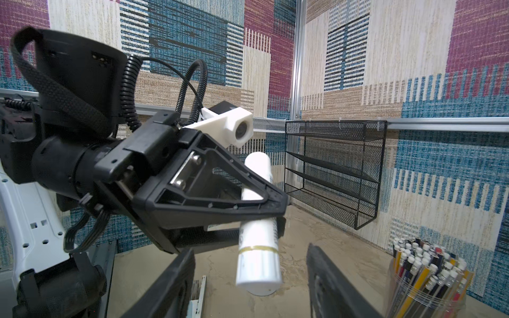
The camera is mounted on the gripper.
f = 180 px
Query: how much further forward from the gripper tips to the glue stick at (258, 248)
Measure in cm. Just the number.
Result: 0.7
